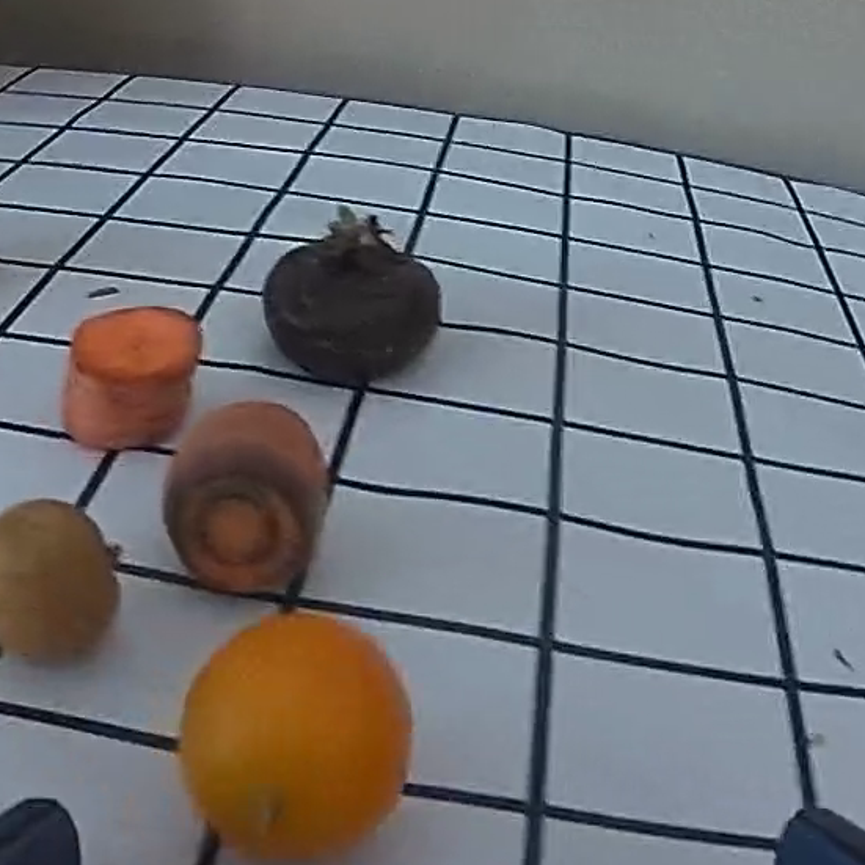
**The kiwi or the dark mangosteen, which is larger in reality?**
dark mangosteen

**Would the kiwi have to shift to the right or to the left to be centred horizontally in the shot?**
right

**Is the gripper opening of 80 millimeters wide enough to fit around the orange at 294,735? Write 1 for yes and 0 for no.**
1

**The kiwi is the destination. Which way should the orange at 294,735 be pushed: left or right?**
left

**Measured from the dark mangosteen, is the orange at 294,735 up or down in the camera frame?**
down

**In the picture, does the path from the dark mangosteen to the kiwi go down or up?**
down

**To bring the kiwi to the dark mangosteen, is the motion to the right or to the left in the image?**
right

